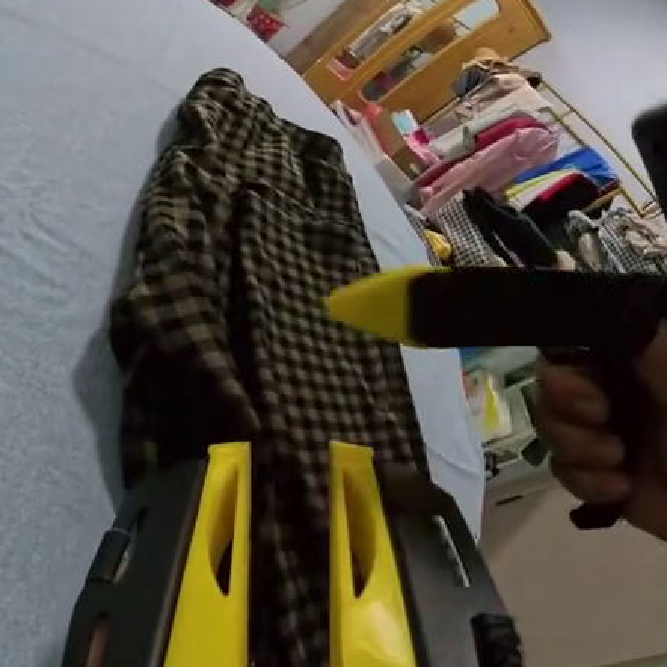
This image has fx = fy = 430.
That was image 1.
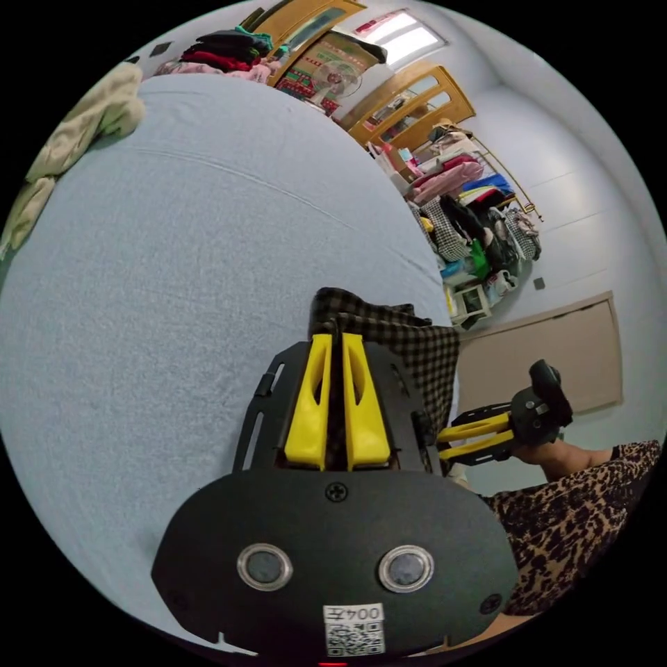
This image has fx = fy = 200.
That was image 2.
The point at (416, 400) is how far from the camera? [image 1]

49.4 cm

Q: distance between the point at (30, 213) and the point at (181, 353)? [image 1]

14.7 cm

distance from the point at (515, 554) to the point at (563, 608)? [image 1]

42.2 cm

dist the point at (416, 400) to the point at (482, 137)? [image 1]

247.9 cm

